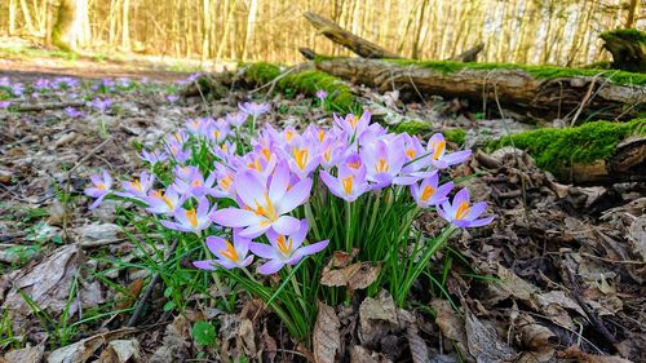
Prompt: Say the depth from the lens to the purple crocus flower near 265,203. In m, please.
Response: 0.275 m or so.

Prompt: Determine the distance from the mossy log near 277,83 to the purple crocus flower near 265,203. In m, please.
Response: approx 0.769 m

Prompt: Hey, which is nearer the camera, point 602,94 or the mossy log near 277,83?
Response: Point 602,94 is closest.

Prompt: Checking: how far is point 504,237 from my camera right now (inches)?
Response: It's about 15.6 in away.

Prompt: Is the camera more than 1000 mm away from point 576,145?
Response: nope

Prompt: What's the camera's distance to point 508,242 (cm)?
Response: Somewhere near 39.7 cm.

